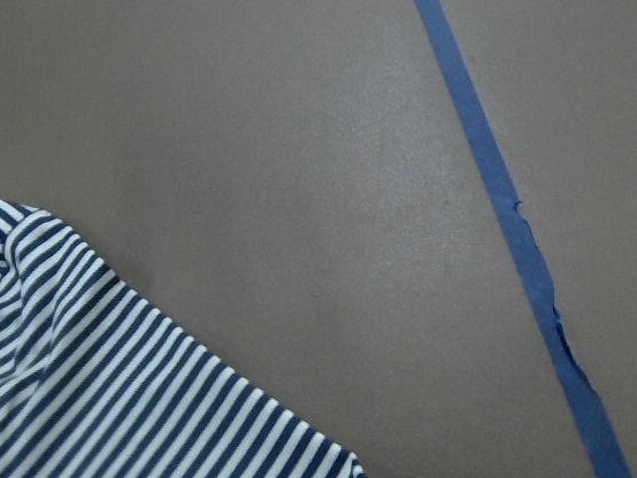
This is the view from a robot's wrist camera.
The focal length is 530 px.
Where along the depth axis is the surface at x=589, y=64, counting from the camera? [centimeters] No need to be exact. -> Maybe 21 cm.
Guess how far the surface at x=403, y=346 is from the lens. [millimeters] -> About 180 mm from the camera.
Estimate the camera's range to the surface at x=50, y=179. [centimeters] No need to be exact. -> The surface at x=50, y=179 sits about 23 cm away.
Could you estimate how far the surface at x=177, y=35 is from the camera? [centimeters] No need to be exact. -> About 25 cm.
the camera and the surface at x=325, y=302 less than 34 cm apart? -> Yes
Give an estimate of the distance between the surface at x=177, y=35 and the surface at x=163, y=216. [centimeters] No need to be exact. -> That's roughly 9 cm.
